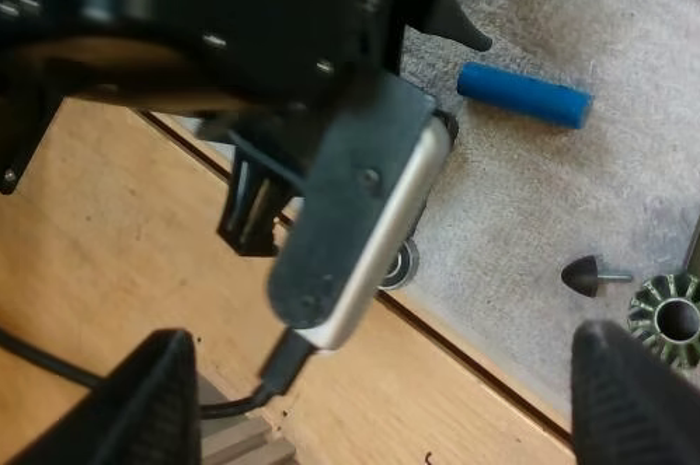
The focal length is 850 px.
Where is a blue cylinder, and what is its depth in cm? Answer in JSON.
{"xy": [557, 104], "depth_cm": 41.2}
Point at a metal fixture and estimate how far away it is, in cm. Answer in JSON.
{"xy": [679, 317], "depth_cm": 36.1}
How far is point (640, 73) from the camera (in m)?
0.41
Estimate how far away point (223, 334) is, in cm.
49.8
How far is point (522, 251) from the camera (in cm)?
42.7
